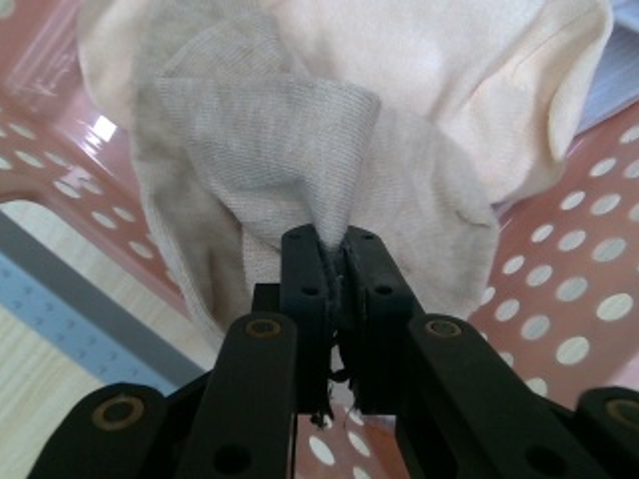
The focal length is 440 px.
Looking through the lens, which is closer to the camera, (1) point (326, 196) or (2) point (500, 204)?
(1) point (326, 196)

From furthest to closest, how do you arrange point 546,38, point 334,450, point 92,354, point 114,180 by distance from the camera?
point 114,180 > point 546,38 > point 334,450 > point 92,354

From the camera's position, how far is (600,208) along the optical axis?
0.478ft

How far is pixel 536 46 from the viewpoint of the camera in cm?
14.9

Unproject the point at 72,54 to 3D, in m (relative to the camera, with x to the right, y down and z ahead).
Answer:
(-0.095, -0.071, 0.159)

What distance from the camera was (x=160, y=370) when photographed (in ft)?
0.321

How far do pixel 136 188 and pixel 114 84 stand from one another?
0.130 ft

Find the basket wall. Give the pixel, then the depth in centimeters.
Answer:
(584,290), 12.7 centimeters

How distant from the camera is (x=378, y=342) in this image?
8.1 cm

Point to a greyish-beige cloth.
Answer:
(266, 160)

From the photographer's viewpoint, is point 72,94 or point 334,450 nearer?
point 334,450

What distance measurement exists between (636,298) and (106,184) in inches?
6.73

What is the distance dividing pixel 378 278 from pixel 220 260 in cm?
6.7

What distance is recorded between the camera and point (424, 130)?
0.489 ft

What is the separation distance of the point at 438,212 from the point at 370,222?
2.4 cm

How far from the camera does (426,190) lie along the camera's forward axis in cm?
14.4

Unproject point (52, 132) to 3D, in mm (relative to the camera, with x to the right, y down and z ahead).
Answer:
(-104, -42, 162)

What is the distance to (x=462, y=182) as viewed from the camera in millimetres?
145

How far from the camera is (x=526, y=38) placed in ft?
0.480
